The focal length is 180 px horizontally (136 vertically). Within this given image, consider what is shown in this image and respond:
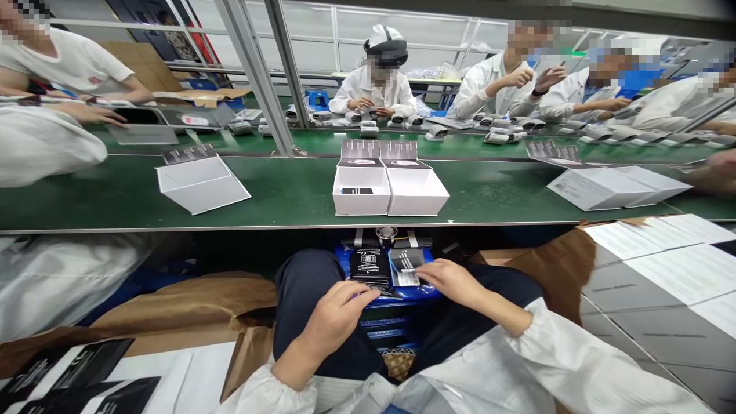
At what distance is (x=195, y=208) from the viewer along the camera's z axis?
40.3 cm

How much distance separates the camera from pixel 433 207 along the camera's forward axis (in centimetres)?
38.3

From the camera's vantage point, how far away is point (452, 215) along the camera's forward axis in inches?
16.88

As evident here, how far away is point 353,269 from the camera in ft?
1.425

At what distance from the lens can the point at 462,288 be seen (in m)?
0.306

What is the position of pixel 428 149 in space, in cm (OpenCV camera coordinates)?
(27.7, -34.7, 80.8)

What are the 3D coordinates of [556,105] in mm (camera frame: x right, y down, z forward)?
(1161, -829, 1046)

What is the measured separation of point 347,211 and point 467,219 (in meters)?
0.282

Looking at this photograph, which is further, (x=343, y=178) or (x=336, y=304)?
(x=343, y=178)

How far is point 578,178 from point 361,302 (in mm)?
682

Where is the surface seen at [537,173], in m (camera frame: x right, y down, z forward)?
(0.640, -0.168, 0.654)

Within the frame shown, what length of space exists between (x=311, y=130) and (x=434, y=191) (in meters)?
0.749

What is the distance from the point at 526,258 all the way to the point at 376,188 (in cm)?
49.7

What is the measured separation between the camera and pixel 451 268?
0.333 meters

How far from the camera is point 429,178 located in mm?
406

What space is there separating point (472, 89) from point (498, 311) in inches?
54.62

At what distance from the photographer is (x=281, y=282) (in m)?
0.391

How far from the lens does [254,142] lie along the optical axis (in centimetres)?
75.2

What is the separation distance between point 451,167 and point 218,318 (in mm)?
1489
